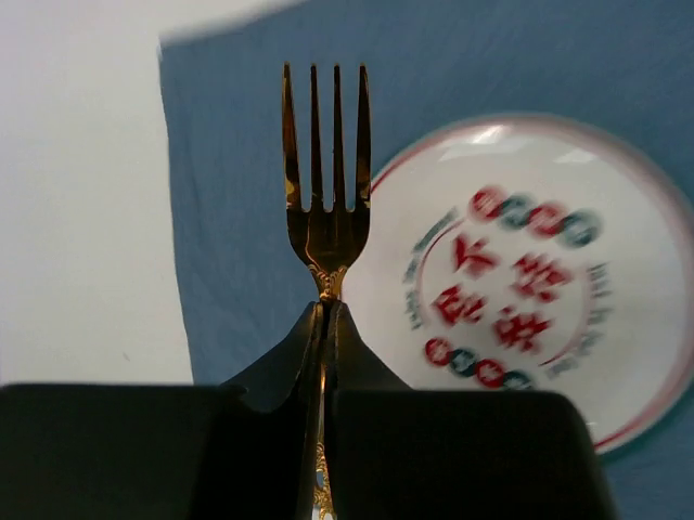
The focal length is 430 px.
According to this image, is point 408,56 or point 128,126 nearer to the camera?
point 408,56

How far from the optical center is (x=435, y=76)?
246 mm

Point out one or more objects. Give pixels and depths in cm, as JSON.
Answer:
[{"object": "gold fork", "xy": [329, 238], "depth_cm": 13.5}]

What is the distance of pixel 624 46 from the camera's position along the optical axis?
0.204 meters

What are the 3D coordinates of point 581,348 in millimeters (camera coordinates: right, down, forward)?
(125, 44, 225)

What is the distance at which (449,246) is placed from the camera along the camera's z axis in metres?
0.252

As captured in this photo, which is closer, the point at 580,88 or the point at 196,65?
the point at 580,88

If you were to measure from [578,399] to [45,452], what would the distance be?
0.821 feet

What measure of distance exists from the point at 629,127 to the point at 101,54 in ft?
1.370

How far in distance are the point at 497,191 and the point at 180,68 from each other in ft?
0.864

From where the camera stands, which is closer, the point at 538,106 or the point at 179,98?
the point at 538,106

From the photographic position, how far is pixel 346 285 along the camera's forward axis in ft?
0.914

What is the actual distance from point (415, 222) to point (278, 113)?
12.8cm

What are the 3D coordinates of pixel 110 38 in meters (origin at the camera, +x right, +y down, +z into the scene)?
(-0.210, -0.202, 0.371)

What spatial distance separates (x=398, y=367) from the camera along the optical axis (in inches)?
10.80

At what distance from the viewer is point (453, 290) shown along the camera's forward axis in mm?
254

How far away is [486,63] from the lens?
0.765 feet

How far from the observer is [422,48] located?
24.8 cm
